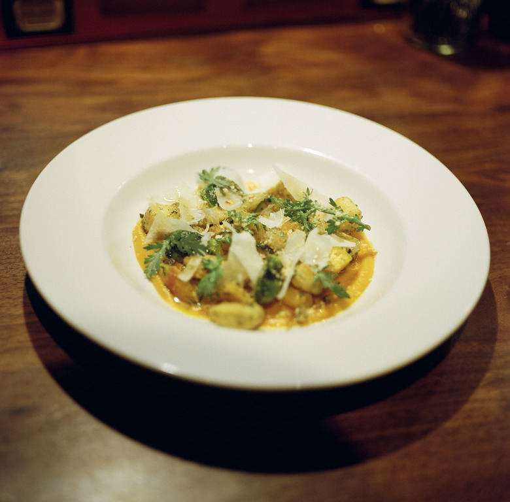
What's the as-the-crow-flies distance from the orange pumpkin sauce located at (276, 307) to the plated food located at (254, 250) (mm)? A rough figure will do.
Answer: 35 mm
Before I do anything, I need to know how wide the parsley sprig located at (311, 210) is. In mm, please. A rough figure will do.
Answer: 26 mm
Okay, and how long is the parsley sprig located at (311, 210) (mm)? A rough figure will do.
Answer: 63 mm
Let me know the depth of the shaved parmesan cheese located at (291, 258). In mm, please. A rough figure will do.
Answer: 401 mm
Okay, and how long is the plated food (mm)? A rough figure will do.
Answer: 143 mm
